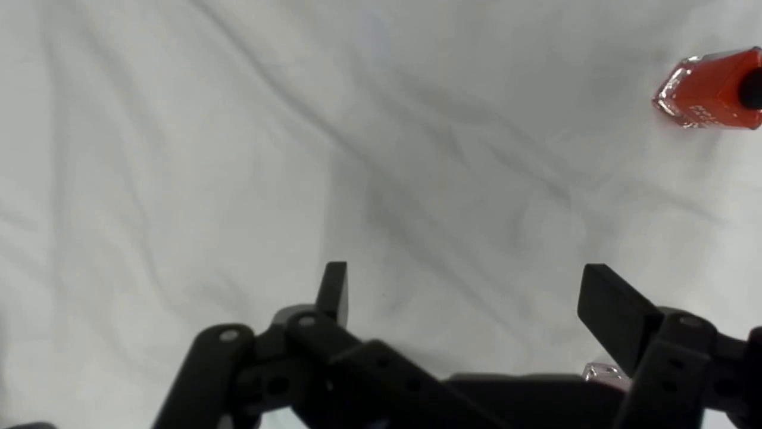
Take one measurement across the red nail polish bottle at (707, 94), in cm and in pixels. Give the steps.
Actual size ≈ 3.6 cm
Opposite edges: (707, 55), (707, 127)
Apparent size = 127 - 55 = 72 px
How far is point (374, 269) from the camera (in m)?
0.24
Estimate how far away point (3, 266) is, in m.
0.23
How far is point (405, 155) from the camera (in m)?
0.23
